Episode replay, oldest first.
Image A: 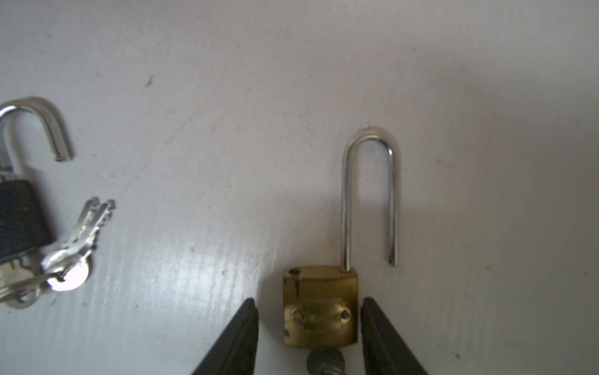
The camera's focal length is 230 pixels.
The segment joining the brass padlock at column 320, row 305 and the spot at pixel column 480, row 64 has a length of 114 millimetres.
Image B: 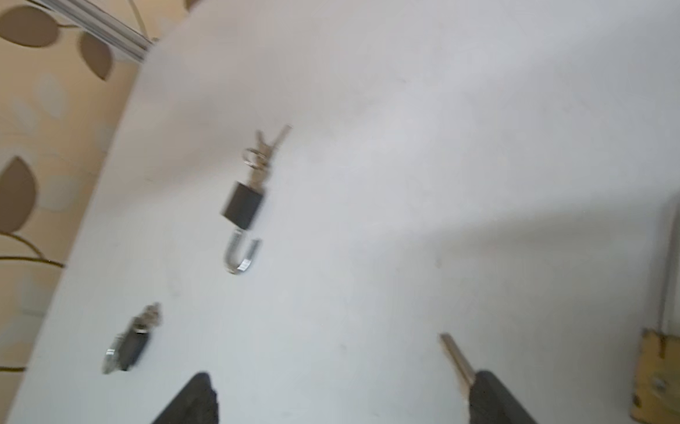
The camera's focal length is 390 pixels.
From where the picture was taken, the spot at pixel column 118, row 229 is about 490 millimetres away.
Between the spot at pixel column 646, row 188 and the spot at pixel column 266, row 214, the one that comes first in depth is the spot at pixel column 646, row 188.
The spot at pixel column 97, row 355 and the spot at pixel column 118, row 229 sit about 145 millimetres from each other.
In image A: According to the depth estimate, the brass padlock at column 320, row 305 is 89 millimetres from the camera.
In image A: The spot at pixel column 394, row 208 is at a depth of 97 millimetres.
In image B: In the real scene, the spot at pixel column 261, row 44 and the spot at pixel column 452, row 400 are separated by 390 millimetres, point to point.
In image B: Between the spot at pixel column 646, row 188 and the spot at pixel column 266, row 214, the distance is 226 millimetres.
